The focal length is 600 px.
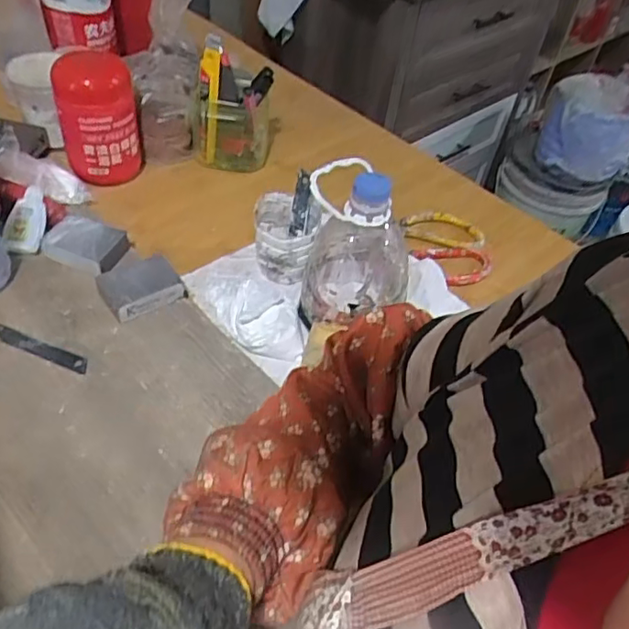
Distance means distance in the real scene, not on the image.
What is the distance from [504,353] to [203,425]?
1.019ft

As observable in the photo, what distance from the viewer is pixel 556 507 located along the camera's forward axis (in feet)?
0.67

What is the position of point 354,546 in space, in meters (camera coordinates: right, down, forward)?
(0.018, 0.108, 0.277)

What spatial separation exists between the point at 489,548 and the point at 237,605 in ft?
0.34

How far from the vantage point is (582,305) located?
0.25 meters

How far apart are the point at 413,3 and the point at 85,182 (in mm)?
988

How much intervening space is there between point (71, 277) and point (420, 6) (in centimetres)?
110.7

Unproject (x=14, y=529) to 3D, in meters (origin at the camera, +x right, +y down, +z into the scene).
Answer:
(-0.221, 0.158, 0.440)

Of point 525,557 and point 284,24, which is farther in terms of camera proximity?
point 284,24

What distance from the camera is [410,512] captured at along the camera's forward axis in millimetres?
258

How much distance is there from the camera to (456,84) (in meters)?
1.70

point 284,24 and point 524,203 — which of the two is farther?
point 524,203

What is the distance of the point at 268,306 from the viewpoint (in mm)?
589

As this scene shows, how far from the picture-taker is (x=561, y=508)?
0.20 meters

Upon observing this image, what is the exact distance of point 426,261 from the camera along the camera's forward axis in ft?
2.21

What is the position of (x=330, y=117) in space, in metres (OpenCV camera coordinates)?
(0.025, -0.304, 0.926)

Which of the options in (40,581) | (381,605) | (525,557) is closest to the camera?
(525,557)

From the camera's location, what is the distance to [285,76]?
93.9 cm

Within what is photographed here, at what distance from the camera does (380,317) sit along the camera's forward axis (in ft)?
1.12

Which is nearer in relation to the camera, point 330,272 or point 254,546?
point 254,546

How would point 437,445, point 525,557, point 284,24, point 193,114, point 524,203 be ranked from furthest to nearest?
1. point 524,203
2. point 284,24
3. point 193,114
4. point 437,445
5. point 525,557

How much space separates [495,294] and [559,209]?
132.5 centimetres

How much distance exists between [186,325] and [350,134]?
47.7 cm
